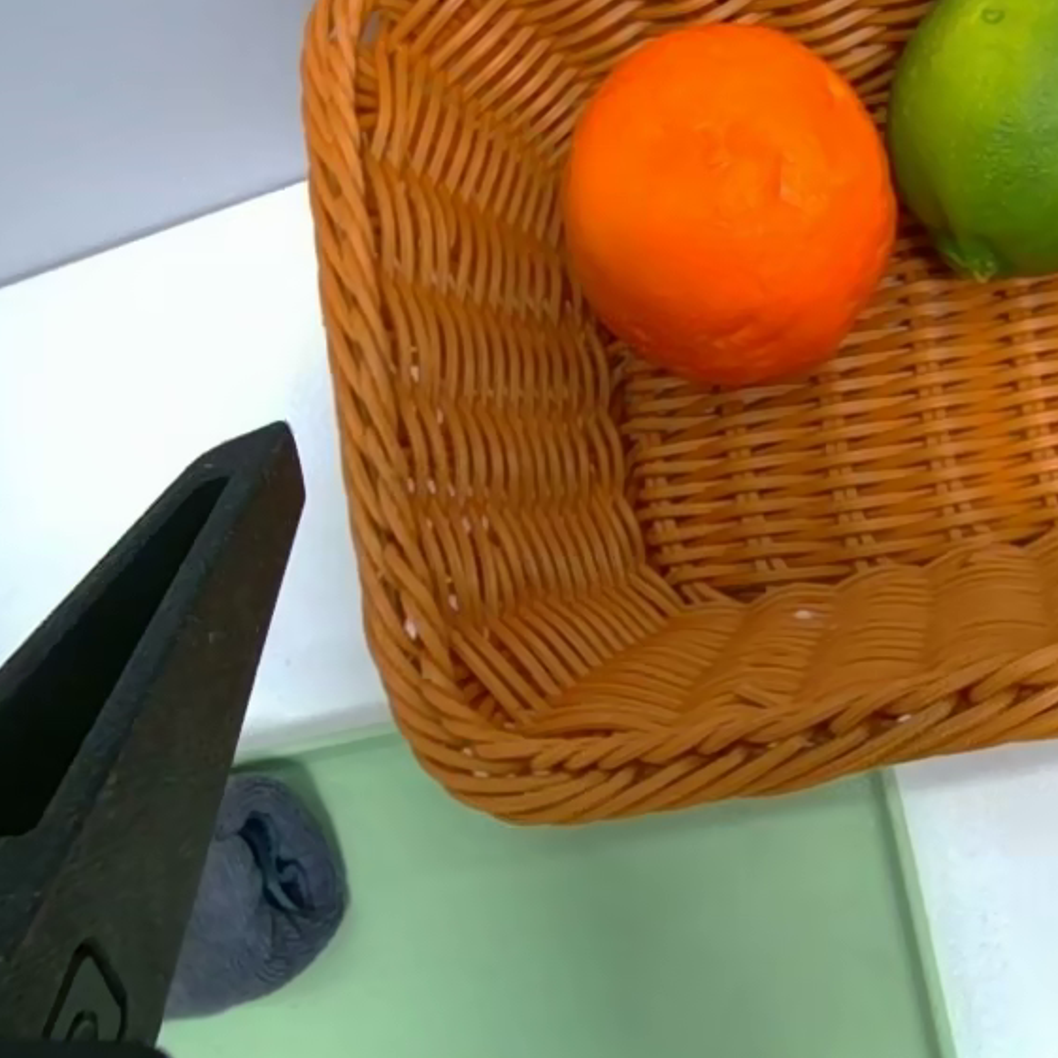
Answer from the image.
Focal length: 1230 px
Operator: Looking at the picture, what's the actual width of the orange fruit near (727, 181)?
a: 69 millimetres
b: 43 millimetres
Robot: a
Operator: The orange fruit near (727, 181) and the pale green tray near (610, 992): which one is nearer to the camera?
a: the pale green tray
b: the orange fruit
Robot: b
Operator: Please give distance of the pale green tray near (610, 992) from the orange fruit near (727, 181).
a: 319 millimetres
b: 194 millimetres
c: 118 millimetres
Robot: b
